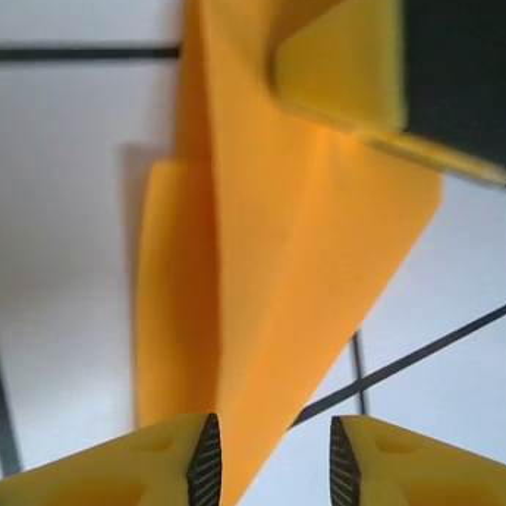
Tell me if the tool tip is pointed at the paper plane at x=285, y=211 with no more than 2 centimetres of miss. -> Yes.
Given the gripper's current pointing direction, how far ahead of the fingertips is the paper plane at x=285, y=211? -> 7.2 centimetres along the approach axis.
